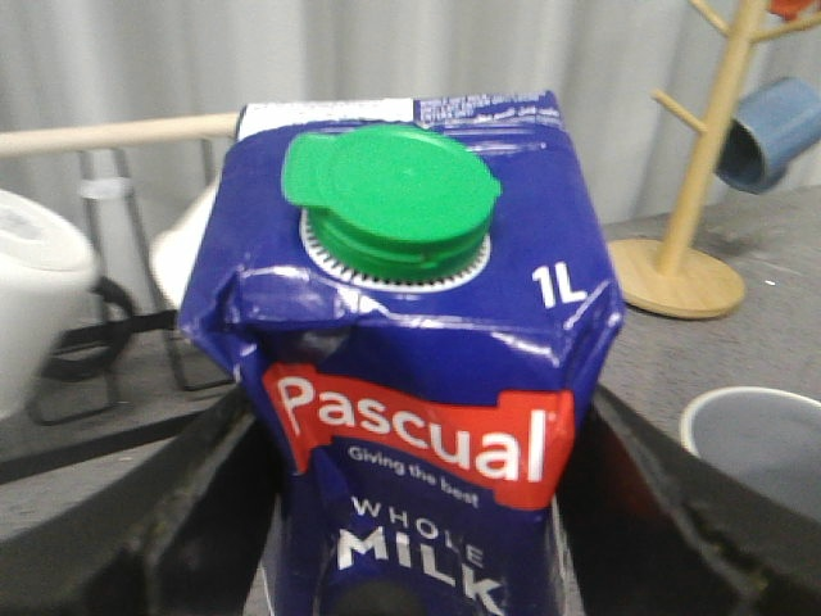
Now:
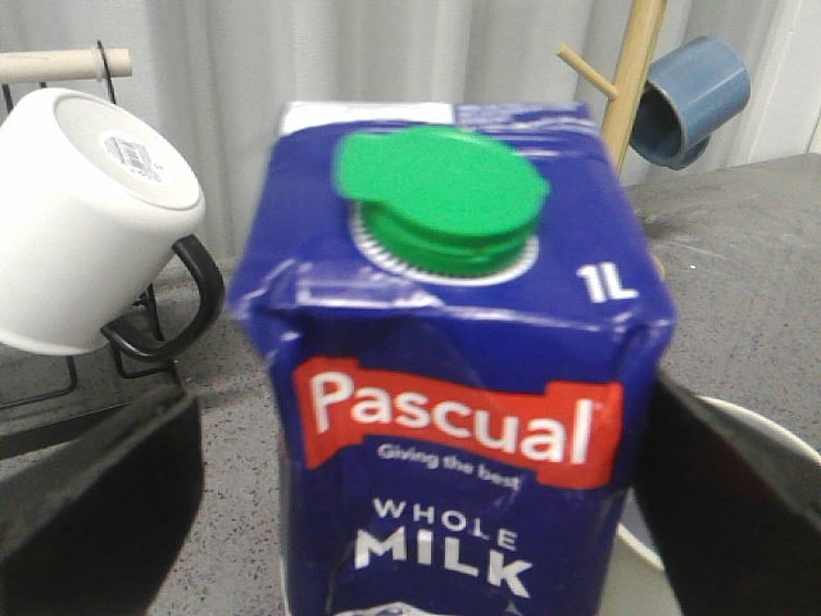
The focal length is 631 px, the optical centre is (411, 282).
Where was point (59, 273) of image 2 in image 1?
hidden
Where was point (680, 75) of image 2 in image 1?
[762, 111]
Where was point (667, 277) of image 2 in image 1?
[747, 292]
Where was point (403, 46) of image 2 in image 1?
[508, 84]
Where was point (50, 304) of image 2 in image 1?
hidden
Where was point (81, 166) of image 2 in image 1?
hidden
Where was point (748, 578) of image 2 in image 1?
on the gripper
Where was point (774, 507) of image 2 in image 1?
on the gripper
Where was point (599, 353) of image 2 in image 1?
moved
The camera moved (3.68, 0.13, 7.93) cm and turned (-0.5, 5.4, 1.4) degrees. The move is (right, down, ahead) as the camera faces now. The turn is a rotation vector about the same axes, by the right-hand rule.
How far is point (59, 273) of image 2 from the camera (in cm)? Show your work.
Same point in image 1: hidden, so can't triangulate
Estimated depth ~ 27.2 cm
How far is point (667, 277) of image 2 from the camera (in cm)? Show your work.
Same point in image 1: (747, 292)
Lens distortion: small
With the camera's turn undone = (747, 292) rotated by (0.5, -5.4, -1.4) degrees = (674, 279)
Disparity in x = 674 - 667 = 7 px, too small to triangulate
Estimated depth ~ 52.8 cm
